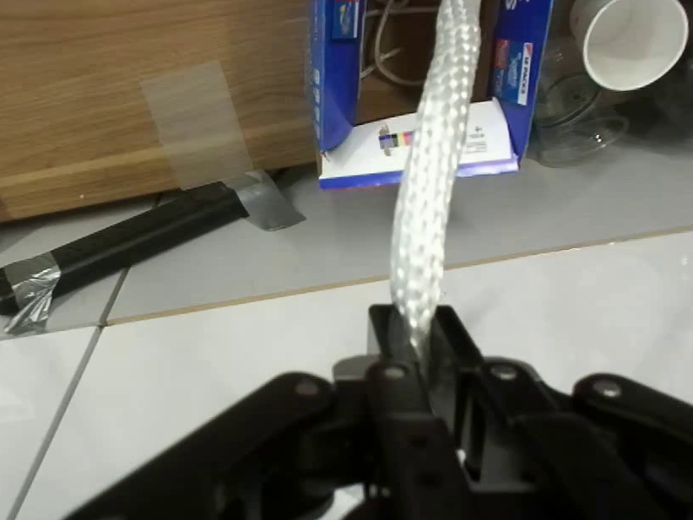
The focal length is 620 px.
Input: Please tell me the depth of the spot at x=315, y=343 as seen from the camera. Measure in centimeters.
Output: Around 48.0cm.
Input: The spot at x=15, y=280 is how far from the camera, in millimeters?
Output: The spot at x=15, y=280 sits about 573mm away.
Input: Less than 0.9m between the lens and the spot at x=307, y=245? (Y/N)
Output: Y
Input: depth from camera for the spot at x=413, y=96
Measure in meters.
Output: Estimated at 0.702m.
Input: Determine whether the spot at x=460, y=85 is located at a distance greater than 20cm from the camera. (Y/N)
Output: N
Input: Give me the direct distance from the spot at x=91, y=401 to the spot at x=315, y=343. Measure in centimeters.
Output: The distance is about 17.5cm.
